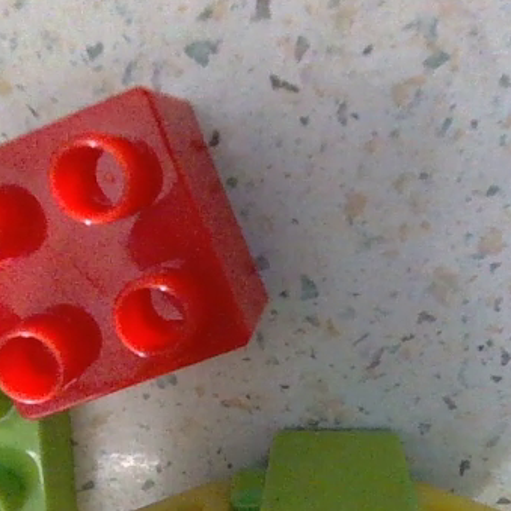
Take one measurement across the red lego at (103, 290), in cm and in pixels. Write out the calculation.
True size ≈ 3.1 cm
Edges: (39, 130), (139, 380)
Size in pixels = √((139 - 39)² + (380 - 130)²) = 269 px
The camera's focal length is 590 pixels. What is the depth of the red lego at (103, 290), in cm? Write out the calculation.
Depth = focal length × true size / size in pixels = 590 × 3.1 / 269 = 6.8 cm
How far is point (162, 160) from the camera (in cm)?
6.6
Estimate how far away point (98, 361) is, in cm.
7.1
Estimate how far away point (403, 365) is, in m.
0.090
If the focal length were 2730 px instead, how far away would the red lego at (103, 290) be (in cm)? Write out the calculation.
Depth = focal length × true size / size in pixels = 2730 × 3.1 / 269 = 31.5 cm
